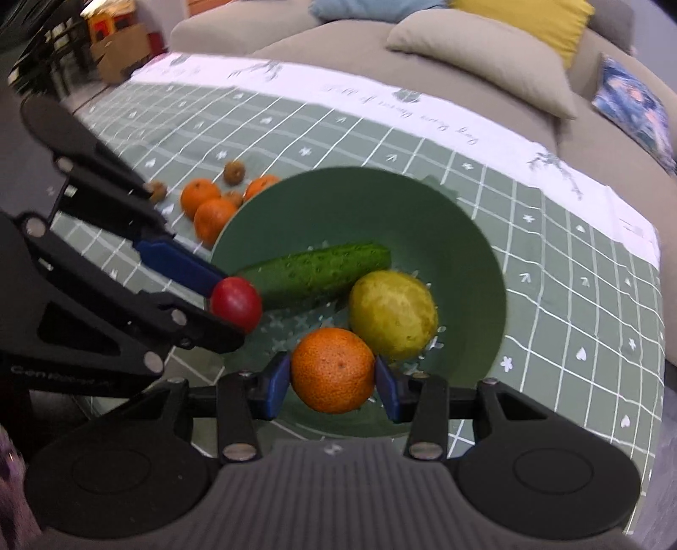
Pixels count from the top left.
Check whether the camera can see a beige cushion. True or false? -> true
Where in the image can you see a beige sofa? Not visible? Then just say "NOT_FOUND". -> (423, 55)
